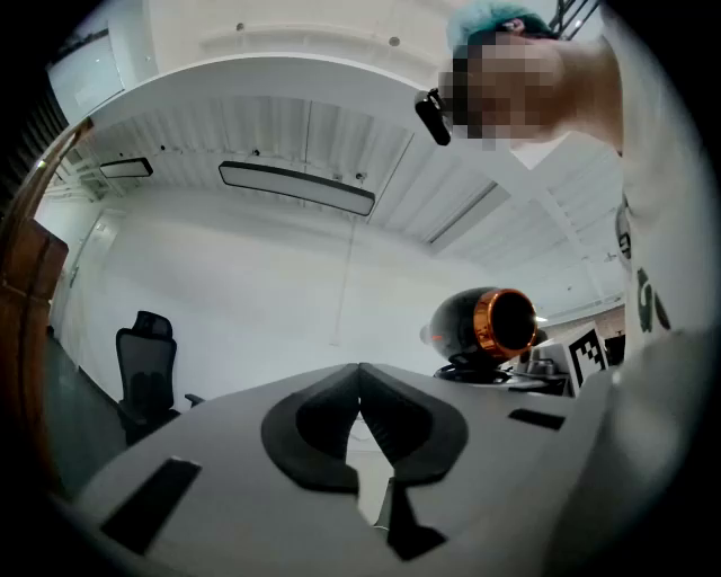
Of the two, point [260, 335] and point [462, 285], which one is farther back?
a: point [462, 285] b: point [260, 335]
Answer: a: point [462, 285]
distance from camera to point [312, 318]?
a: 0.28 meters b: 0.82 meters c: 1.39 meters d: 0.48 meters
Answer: c: 1.39 meters
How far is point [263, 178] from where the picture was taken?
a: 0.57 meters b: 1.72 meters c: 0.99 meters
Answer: c: 0.99 meters
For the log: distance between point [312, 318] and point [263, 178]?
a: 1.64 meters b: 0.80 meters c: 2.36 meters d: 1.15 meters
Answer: d: 1.15 meters
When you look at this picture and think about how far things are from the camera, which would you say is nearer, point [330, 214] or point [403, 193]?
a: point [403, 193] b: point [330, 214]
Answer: a: point [403, 193]
